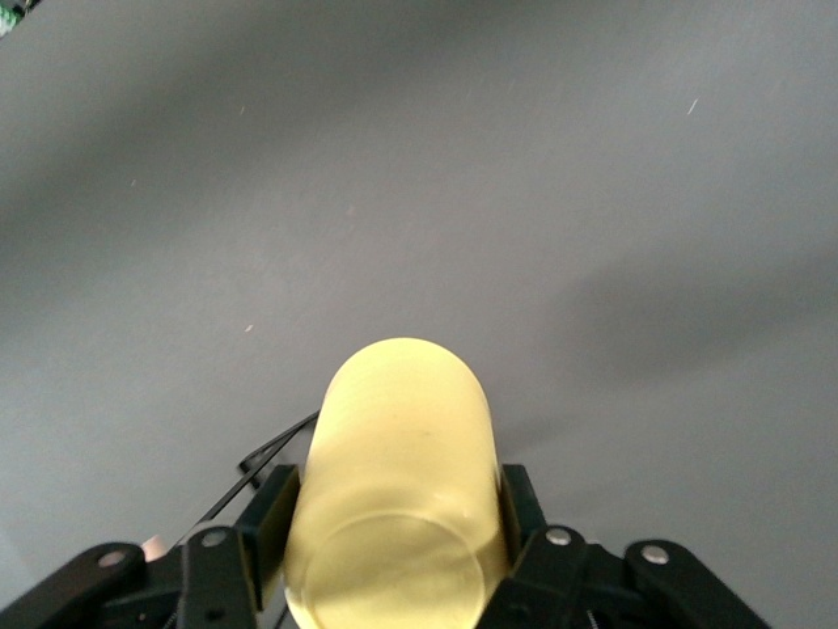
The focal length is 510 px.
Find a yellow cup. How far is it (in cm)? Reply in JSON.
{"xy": [397, 533], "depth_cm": 11.2}
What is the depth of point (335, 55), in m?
0.353
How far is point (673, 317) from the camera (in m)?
0.346
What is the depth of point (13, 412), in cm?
47.4
